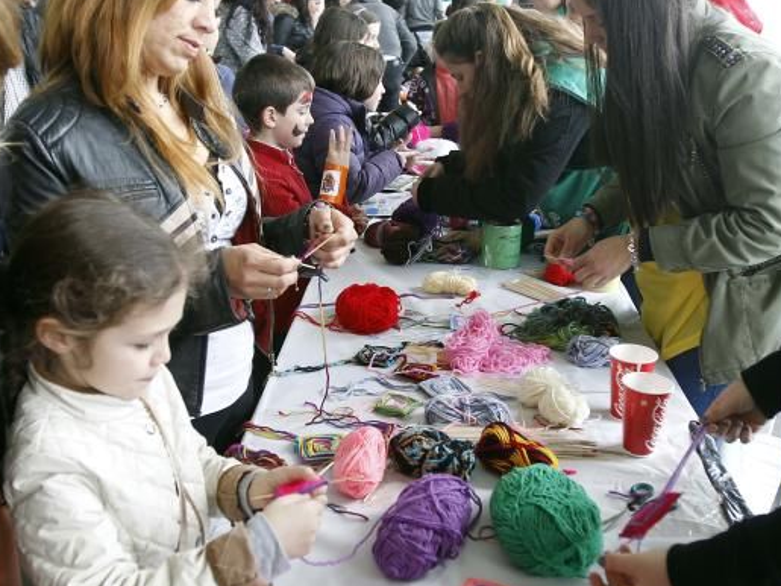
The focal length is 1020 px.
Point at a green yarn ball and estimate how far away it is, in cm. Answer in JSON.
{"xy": [546, 522], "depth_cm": 111.7}
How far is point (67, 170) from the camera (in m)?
1.38
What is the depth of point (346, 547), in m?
1.20
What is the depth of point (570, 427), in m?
1.50
